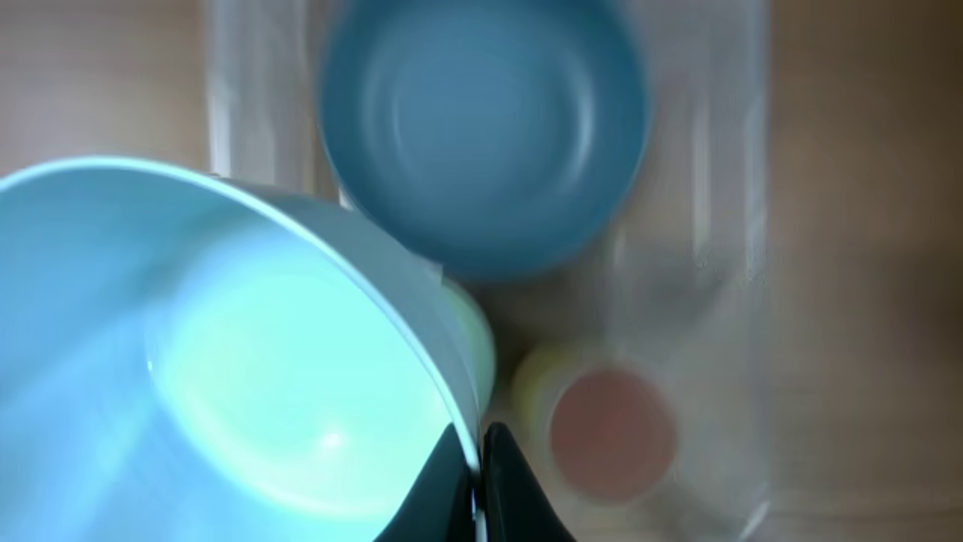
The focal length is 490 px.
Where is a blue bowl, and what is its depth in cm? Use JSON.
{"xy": [483, 104], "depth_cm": 34.5}
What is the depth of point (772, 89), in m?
0.411
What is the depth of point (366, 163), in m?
0.327
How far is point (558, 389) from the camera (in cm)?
26.5
